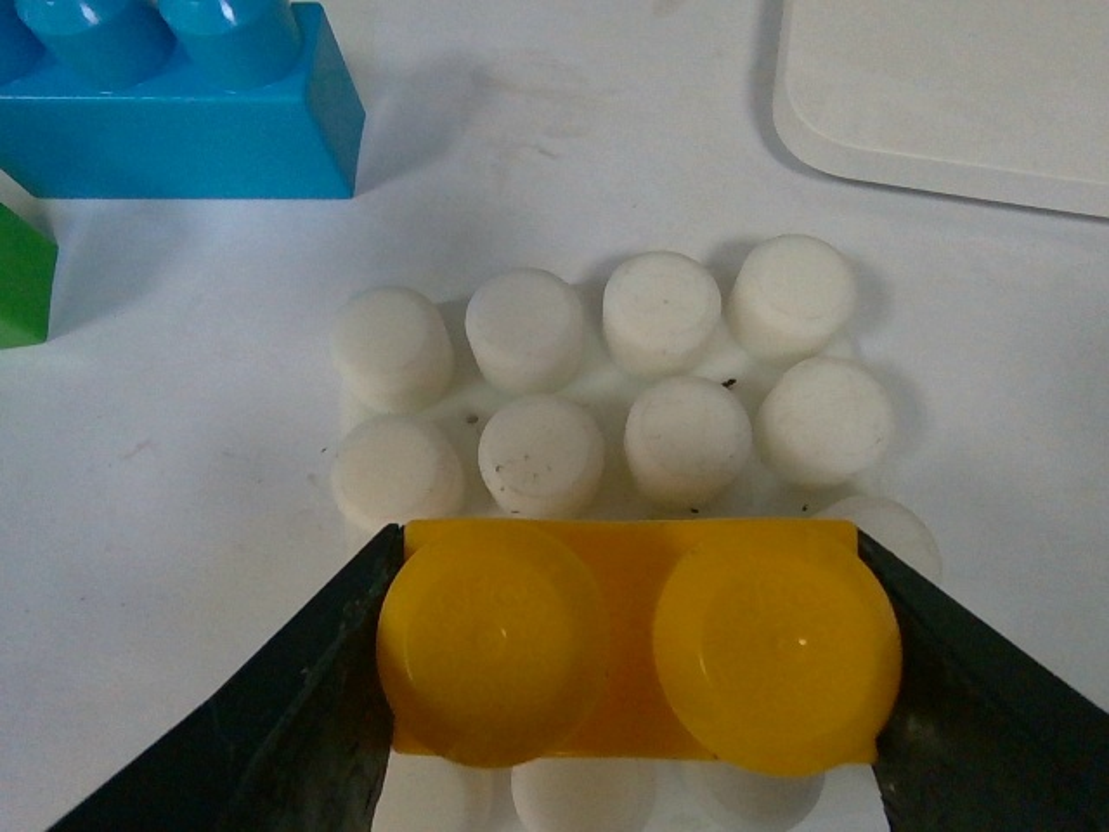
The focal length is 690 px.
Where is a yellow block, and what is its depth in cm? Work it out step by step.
Location: (737, 642)
Edge pixels: (378, 646), (898, 646)
Size in pixels = 898 - 378 = 520 px
Real size ≈ 5.6 cm
Distance from the camera = focal length * real size / size in pixels = 690 * 5.6 / 520 = 7.4 cm
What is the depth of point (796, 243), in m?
0.160
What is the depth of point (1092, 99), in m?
0.179
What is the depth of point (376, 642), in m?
0.078
